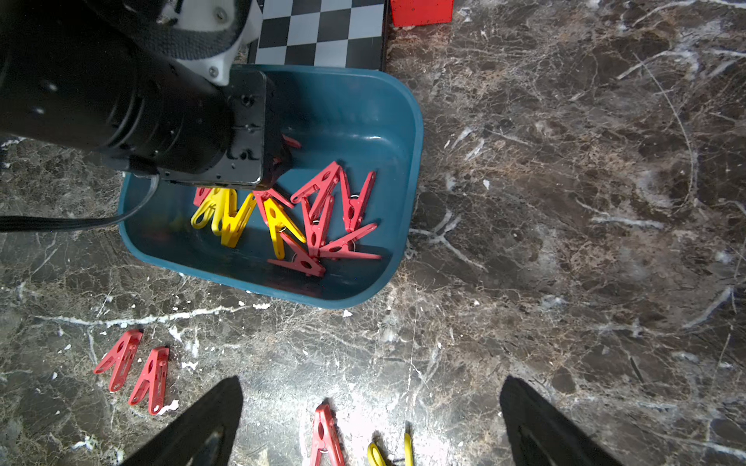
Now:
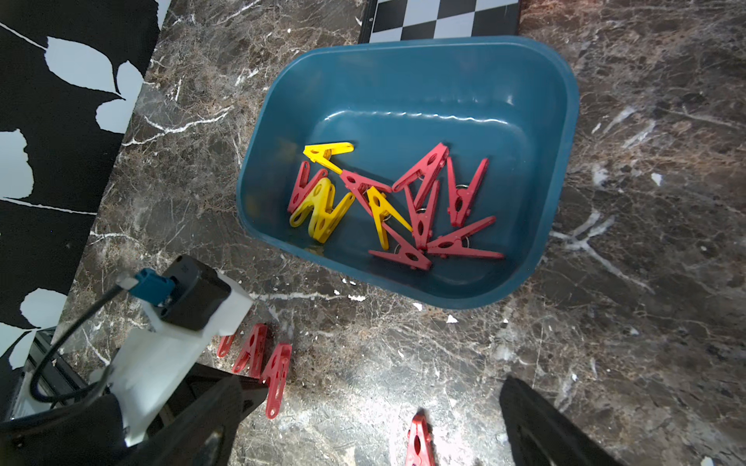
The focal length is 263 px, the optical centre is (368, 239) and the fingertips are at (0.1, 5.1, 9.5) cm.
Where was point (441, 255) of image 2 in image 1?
[332, 258]
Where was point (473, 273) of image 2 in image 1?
[361, 271]
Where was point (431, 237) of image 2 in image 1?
[323, 245]
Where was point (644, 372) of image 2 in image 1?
[483, 332]
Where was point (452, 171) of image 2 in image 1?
[345, 184]
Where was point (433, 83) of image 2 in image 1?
[319, 105]
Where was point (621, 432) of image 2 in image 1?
[471, 381]
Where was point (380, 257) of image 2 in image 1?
[278, 266]
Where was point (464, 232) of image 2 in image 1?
[350, 237]
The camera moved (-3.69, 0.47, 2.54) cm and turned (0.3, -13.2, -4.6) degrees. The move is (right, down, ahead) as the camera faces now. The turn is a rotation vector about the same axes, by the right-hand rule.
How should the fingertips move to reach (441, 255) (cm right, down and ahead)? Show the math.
In image 1: (332, 258)
Lens distortion: small
Corrected for the turn = (332, 258) rotated by (-0.3, 13.2, 4.6) degrees = (391, 259)
Disparity in x = 391 - 441 = -50 px
Pixels from centre = 391 - 368 = 23 px
Depth = (focal length × move right - pixels from centre × move ahead) / disparity = (263 × (-3.69) - 23 × 2.54) / (-50) = (-970.47 - 58.42) / (-50) = -1028.89 / (-50) = 20.6 cm
Right of the camera = (x - centre x) × depth / focal length = (441 - 368) × 20.6 / 263 = 5.7 cm
Down from the camera = (y - centre y) × depth / focal length = (255 - 239) × 20.6 / 263 = 1.3 cm
Offset = (right, down, depth) - fingertips = (5.7, 1.3, 20.6) - (0.1, 5.1, 9.5) = (5.6, -3.8, 11.1) cm
If I closed now, would that point be between the fingertips? no
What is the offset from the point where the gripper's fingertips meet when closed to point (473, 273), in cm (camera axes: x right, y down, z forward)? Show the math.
In image 1: (361, 271)
Lens distortion: small
Corrected for the turn = (361, 271) rotated by (-0.3, 13.2, 4.6) degrees = (420, 275)
Disparity in x = 420 - 473 = -53 px
Pixels from centre = 420 - 368 = 52 px
Depth = (focal length × move right - pixels from centre × move ahead) / disparity = (263 × (-3.69) - 52 × 2.54) / (-53) = (-970.47 - 132.08) / (-53) = -1102.55 / (-53) = 20.8 cm
Right of the camera ≈ 8.3 cm
Down from the camera ≈ 2.5 cm
Offset = (right, down, depth) - fingertips = (8.3, 2.5, 20.8) - (0.1, 5.1, 9.5) = (8.2, -2.6, 11.3) cm
If I closed now, would that point be between the fingertips? no
